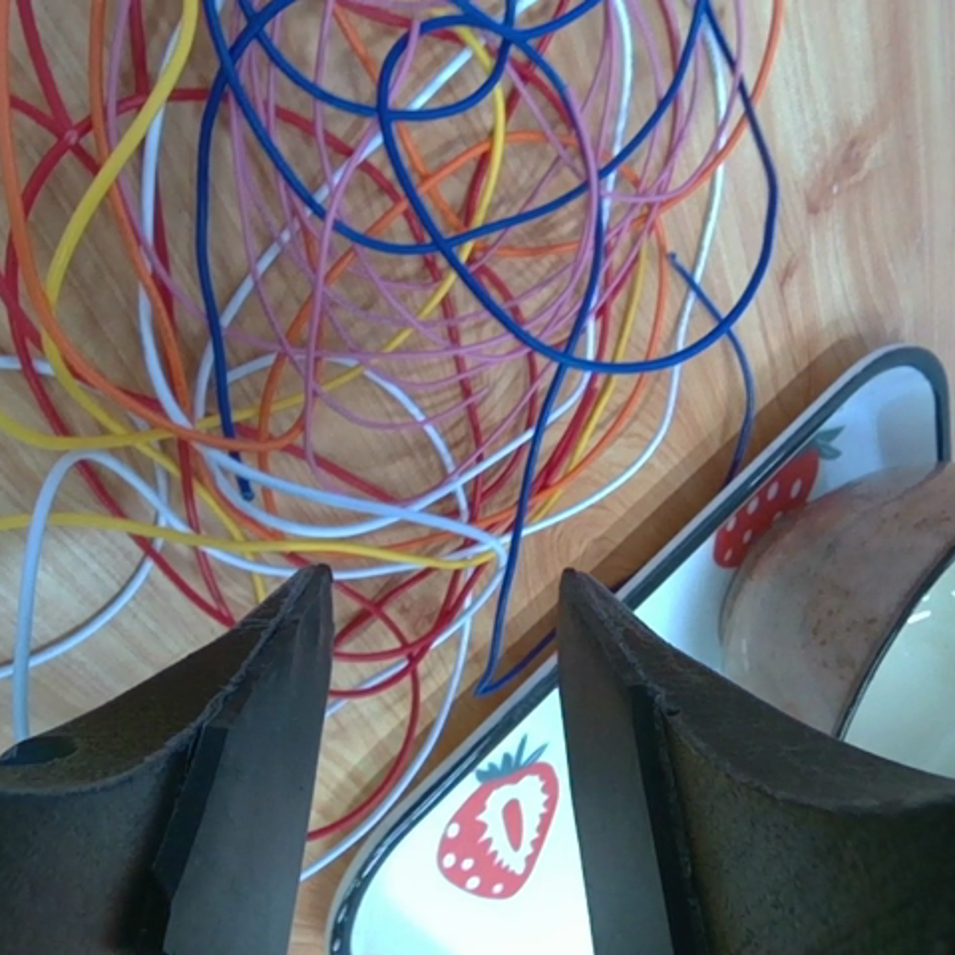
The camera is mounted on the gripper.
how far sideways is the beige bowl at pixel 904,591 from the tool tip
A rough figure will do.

right 12 centimetres

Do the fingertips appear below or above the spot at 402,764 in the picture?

above

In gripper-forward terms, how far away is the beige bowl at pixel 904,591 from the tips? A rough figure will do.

4 centimetres

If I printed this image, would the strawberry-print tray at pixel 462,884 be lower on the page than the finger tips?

yes

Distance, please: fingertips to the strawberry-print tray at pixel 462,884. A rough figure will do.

16 centimetres

